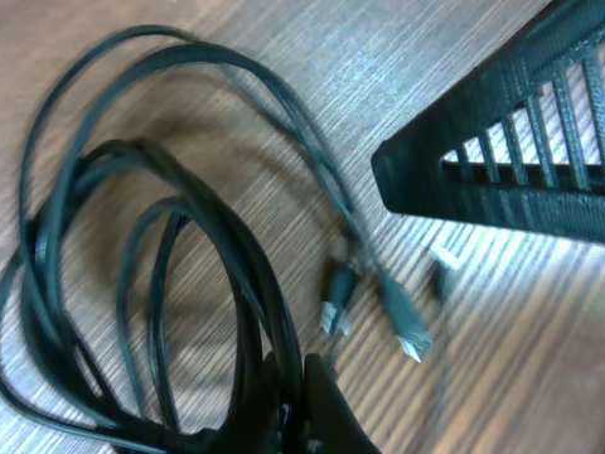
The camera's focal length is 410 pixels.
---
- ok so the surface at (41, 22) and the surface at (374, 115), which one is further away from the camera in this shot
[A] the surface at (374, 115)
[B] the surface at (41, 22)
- [A] the surface at (374, 115)
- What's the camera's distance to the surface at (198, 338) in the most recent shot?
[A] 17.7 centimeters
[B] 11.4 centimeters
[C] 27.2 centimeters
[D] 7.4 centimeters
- [A] 17.7 centimeters
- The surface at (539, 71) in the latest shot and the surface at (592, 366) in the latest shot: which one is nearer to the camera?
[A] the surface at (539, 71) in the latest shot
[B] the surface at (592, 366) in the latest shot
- [A] the surface at (539, 71) in the latest shot
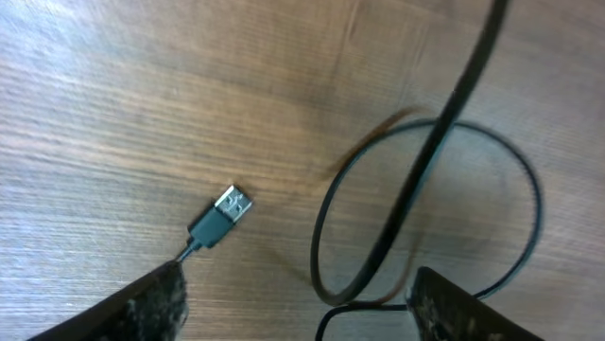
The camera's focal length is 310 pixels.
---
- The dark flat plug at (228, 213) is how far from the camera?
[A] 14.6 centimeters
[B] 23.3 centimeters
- [A] 14.6 centimeters
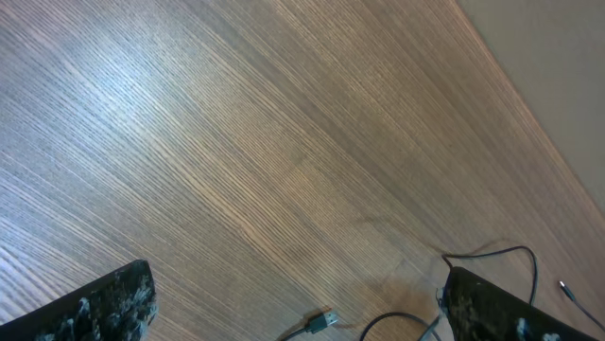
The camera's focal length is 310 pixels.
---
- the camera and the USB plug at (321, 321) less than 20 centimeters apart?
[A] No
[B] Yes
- [A] No
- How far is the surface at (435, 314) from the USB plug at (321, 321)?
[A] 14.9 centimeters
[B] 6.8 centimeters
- [A] 14.9 centimeters
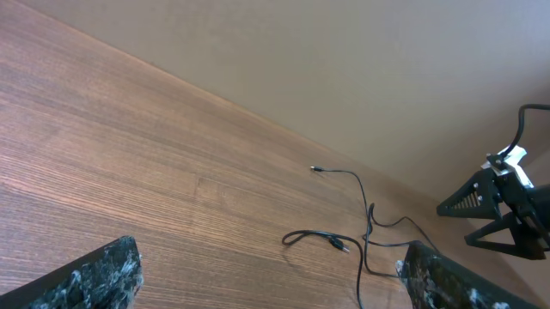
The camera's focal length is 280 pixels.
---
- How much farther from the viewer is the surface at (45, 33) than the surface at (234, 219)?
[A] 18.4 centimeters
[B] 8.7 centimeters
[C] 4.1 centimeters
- [B] 8.7 centimeters
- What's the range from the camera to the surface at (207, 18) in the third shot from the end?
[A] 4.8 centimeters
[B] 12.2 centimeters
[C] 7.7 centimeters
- [B] 12.2 centimeters
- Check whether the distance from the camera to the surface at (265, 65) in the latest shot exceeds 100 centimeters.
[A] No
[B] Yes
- [A] No
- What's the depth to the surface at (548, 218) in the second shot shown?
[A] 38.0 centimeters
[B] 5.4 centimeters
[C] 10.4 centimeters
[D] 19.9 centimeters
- [D] 19.9 centimeters
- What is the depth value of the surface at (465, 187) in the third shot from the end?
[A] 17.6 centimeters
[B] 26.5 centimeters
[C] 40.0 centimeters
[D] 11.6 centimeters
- [A] 17.6 centimeters
